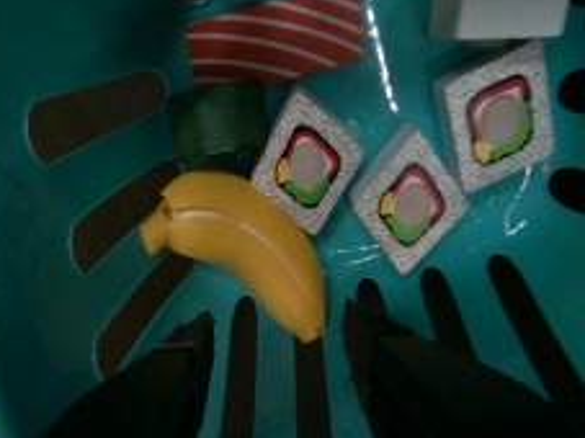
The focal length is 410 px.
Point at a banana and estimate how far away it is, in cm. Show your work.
Position in the image: (240, 246)
Edge pixels: (164, 196), (322, 287)
Apparent span = sqrt((322 - 164)^2 + (287 - 196)^2) = 182 px
Real span ≈ 8.2 cm
Depth = focal length * real span / apparent span = 410 * 8.2 / 182 = 18.5 cm
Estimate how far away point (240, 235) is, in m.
0.186
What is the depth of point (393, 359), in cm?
10.3
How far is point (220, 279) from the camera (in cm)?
21.9
